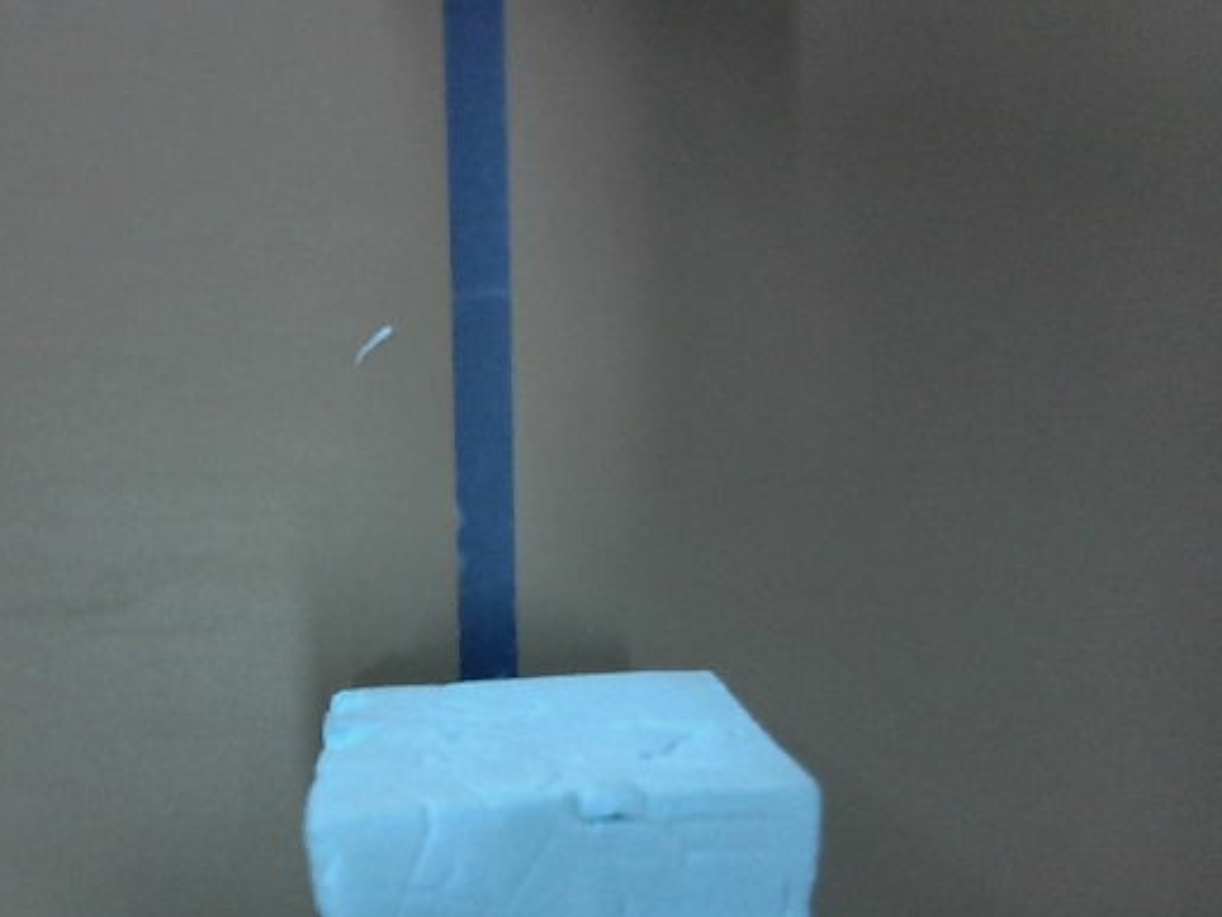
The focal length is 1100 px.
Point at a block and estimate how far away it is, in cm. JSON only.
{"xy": [567, 866], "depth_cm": 13.5}
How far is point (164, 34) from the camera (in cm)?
19.3
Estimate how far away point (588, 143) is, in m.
0.20
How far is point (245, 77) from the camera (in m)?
0.20
